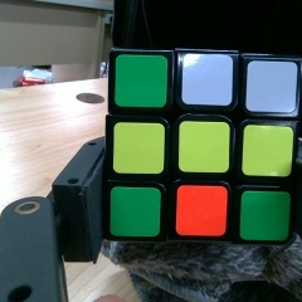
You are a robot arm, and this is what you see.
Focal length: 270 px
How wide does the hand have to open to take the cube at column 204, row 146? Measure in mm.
~59 millimeters
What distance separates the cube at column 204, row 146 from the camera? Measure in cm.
~8.4 centimeters
